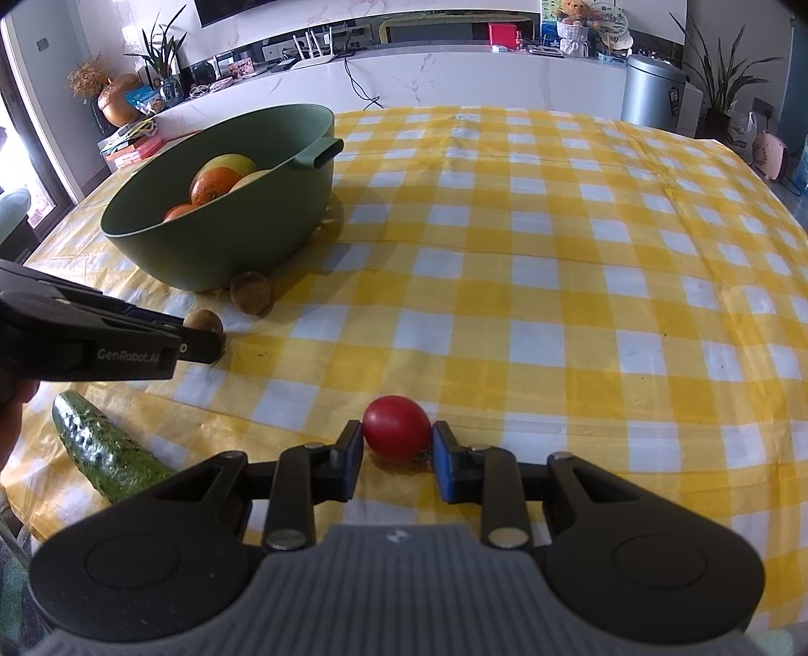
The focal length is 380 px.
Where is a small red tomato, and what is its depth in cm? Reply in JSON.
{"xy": [397, 427], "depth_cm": 13.5}
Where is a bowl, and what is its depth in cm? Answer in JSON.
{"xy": [251, 228], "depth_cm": 20.4}
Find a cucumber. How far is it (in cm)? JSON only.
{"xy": [119, 468], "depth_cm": 13.6}
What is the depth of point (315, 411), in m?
0.185
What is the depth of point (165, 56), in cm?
136.6
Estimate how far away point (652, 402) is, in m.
0.160
